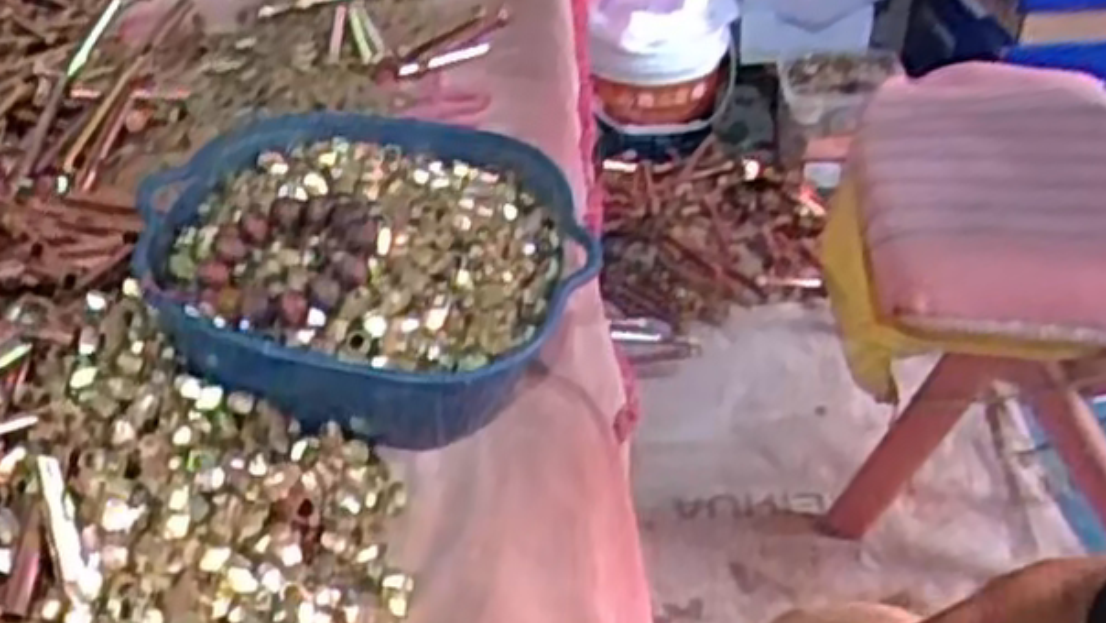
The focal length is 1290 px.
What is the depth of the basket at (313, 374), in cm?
69.7
